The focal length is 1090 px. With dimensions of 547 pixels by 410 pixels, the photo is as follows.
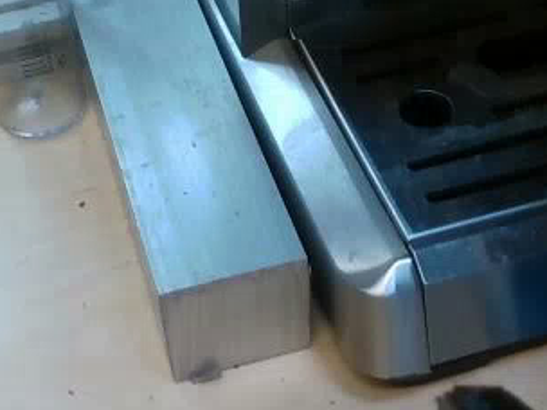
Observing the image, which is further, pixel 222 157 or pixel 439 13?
pixel 439 13

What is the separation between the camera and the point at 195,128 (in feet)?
1.315

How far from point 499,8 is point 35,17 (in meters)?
0.180

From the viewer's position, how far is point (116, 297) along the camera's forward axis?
414mm

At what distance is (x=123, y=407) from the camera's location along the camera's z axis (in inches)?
14.97

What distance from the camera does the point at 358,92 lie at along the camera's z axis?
0.401 meters

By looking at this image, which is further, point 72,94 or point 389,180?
point 72,94

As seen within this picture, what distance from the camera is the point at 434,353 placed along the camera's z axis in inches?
14.37

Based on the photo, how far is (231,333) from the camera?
0.374 m

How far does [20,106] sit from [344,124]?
0.152 meters

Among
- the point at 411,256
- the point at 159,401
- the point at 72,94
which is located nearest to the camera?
the point at 411,256

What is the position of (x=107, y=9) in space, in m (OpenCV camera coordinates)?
(-0.069, -0.081, 0.452)

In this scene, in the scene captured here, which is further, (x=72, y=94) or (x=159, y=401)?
(x=72, y=94)

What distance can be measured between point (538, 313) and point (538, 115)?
0.070m

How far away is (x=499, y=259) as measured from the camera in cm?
35.1

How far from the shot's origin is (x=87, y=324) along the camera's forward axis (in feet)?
1.332

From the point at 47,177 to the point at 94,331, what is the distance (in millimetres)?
87

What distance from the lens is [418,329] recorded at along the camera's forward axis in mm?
356

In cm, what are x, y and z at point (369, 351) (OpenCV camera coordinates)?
(3.2, 4.8, 36.2)

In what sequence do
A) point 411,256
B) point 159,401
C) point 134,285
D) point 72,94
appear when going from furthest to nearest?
1. point 72,94
2. point 134,285
3. point 159,401
4. point 411,256

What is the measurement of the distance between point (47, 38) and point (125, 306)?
116 mm

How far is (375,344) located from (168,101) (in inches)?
4.87

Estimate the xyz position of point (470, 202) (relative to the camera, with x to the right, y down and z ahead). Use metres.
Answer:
(0.064, -0.001, 0.362)
